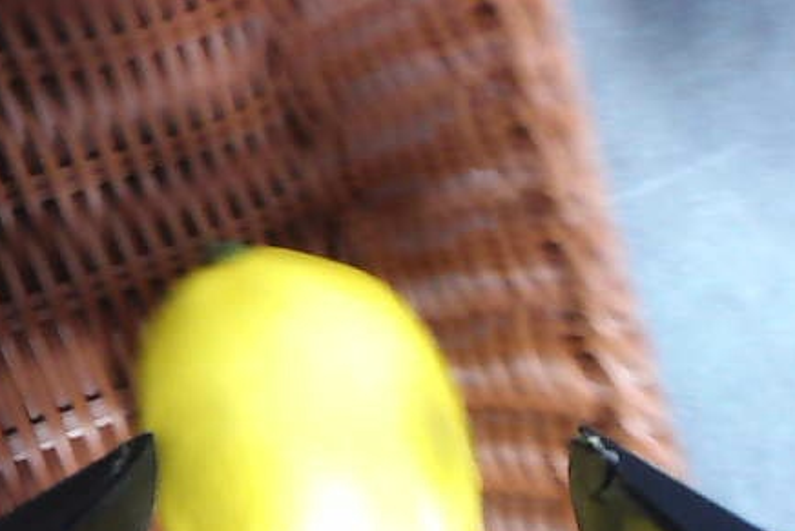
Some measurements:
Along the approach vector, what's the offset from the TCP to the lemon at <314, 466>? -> Roughly 6 mm ahead of the tips.
